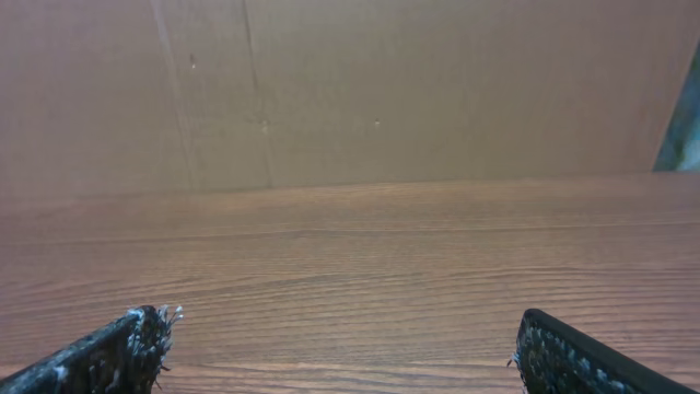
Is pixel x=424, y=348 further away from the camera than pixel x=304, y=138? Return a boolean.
False

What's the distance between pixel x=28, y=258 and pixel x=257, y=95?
Around 40 cm.

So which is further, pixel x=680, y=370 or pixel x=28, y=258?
Pixel x=28, y=258.

